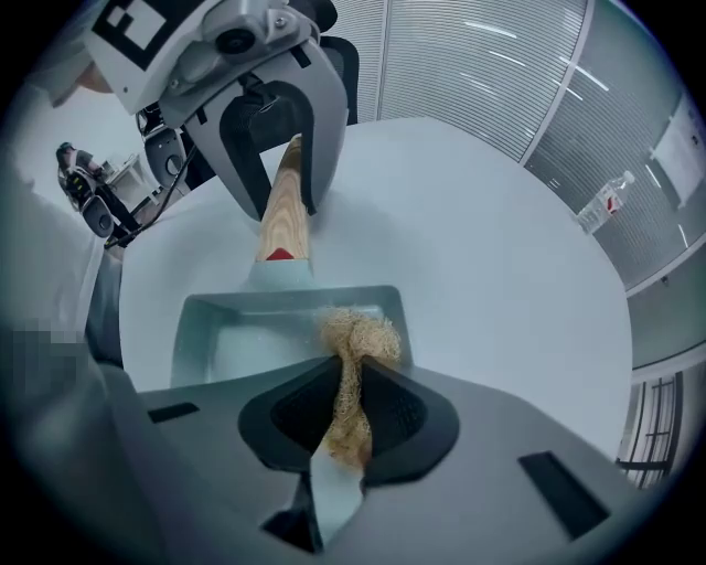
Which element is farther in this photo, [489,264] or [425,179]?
[425,179]

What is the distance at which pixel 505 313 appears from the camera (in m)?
0.127

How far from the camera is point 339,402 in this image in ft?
0.301

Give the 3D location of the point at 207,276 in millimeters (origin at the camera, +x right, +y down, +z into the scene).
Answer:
(-150, -2, 140)

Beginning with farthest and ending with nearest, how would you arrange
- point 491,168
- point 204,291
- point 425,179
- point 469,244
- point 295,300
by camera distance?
point 491,168 → point 425,179 → point 469,244 → point 204,291 → point 295,300

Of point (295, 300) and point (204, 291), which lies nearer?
point (295, 300)

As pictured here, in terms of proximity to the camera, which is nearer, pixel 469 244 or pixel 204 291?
pixel 204 291

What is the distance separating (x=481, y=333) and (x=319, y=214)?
19.6 cm

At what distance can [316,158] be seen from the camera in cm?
8.6

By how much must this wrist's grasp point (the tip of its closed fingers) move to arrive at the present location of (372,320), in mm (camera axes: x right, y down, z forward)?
(20, -23, 11)

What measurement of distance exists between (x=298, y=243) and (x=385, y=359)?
0.314 ft

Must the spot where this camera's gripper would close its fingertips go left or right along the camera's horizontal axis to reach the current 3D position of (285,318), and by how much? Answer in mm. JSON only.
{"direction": "left", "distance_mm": 46}

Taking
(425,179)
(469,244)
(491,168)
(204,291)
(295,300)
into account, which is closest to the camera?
(295,300)

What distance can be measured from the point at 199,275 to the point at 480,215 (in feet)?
1.130

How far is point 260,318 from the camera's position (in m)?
0.120

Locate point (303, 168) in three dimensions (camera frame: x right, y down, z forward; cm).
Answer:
(-3.2, -7.0, 9.3)

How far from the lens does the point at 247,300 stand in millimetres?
106

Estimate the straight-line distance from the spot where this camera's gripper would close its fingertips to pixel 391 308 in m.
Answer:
0.047

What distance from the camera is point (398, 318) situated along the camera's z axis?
0.366ft

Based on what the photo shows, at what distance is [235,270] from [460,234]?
0.241m

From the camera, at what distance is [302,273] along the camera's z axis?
0.101 meters

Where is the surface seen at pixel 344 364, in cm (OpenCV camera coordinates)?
(-0.6, 5.8, 10.4)

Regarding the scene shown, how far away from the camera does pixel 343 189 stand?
7.58 inches

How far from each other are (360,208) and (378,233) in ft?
0.134

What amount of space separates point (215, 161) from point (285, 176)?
2.11 inches

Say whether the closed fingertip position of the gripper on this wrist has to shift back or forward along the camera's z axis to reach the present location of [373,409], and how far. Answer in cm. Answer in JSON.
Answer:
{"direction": "back", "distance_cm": 2.6}

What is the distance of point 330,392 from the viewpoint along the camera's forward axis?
0.283 ft
